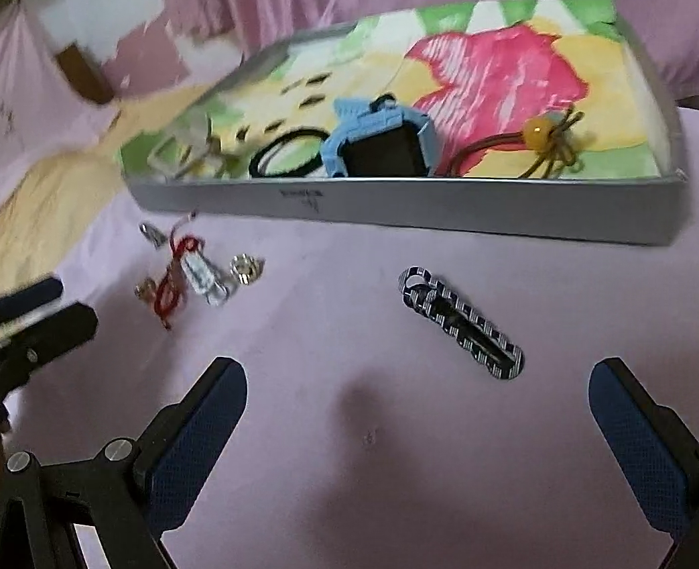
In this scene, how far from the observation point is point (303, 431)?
143 mm

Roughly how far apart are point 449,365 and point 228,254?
136 millimetres

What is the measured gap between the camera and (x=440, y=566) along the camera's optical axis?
0.100 m

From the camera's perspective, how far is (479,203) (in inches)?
5.97

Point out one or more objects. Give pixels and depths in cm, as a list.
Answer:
- black patterned clip (465, 323): 14.4 cm
- blue watch (381, 138): 17.5 cm

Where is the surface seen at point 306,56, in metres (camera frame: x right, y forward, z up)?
(-0.052, 0.378, 0.233)

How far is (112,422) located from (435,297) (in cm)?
16.7

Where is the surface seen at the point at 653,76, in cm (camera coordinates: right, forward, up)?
(16.6, 16.1, 11.4)

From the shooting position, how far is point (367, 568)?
0.347 ft

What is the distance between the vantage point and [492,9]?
279 millimetres

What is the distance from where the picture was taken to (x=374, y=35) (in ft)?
1.105

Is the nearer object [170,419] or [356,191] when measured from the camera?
[170,419]

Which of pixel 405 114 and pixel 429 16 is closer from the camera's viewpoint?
pixel 405 114

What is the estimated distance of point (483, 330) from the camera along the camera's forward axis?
0.458ft

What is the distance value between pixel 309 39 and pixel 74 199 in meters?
1.206

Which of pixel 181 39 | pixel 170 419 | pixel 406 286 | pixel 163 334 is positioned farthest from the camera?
pixel 181 39

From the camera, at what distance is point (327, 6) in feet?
2.631

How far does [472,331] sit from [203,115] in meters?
0.221
